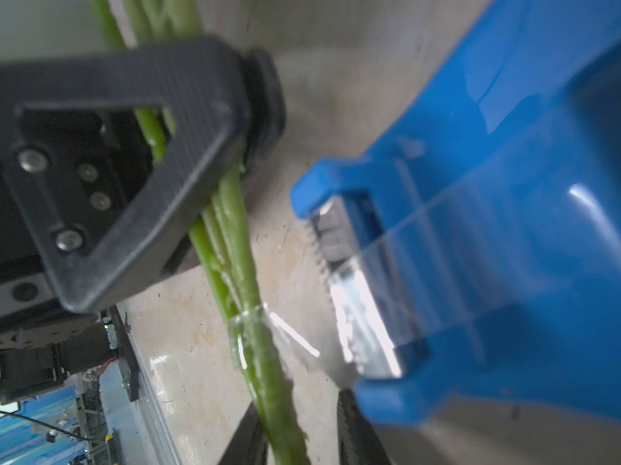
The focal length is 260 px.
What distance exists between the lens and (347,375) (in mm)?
94

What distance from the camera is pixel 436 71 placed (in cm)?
6.4

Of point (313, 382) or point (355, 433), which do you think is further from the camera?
point (313, 382)

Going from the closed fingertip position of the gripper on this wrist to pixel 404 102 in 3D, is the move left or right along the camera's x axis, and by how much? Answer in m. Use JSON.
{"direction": "right", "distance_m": 0.025}

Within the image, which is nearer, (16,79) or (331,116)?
(16,79)

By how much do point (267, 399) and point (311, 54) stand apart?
3.93 inches

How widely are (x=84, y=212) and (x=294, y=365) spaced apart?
0.306ft

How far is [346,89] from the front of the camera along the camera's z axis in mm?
81

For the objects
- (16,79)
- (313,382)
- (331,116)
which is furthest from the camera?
(313,382)

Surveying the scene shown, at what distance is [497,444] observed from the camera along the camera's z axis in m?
0.063

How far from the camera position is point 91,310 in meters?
0.072

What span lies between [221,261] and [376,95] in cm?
6.0

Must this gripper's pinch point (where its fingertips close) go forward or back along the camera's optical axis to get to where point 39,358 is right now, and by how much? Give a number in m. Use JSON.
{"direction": "forward", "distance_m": 0.239}

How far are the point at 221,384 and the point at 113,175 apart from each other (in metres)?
0.143

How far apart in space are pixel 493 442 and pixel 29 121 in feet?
0.437

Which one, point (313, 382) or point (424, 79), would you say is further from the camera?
point (313, 382)

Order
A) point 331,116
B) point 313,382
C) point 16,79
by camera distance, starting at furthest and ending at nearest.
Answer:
point 313,382
point 331,116
point 16,79

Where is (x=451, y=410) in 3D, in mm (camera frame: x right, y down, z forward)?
(38, 45, 70)

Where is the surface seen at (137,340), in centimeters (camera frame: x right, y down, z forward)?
(-23.2, 13.6, 34.2)

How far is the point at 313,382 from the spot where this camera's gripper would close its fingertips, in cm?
1.5

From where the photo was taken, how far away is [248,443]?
66 mm

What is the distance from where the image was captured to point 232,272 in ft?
0.215

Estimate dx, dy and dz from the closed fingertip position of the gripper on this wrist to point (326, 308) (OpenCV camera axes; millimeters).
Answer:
(7, -26, 5)

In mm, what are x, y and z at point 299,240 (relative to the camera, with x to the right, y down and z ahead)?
(-5, 3, 106)

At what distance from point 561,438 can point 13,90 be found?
0.451 feet

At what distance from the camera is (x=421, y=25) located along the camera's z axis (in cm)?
6.5

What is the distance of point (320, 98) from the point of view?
8.8cm
